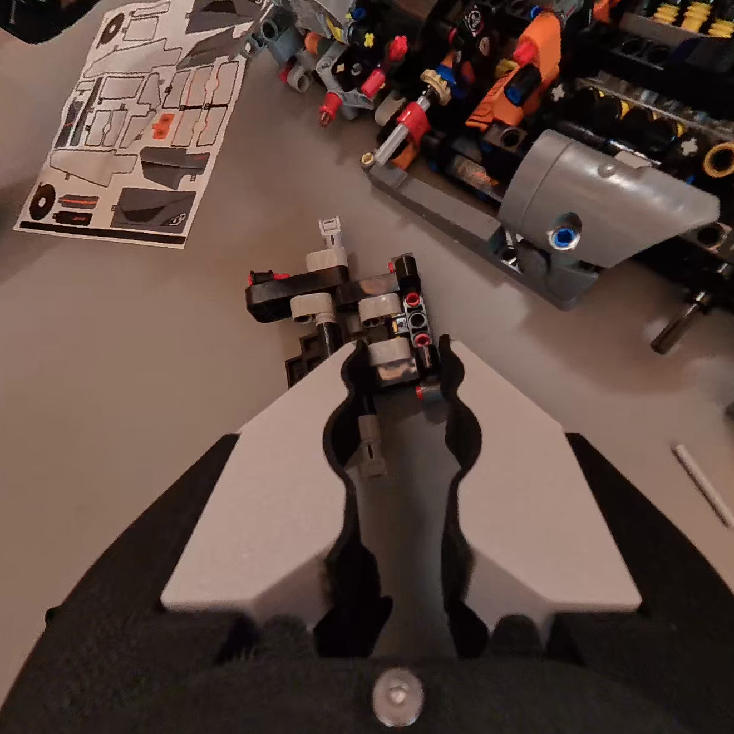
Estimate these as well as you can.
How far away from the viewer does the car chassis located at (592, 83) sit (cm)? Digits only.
12.8

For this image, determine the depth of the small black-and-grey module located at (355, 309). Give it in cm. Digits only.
15.9

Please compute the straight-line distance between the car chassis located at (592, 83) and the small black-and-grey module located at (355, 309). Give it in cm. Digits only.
9.7

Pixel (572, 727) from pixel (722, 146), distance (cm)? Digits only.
12.5

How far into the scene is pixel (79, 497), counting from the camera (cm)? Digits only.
22.0

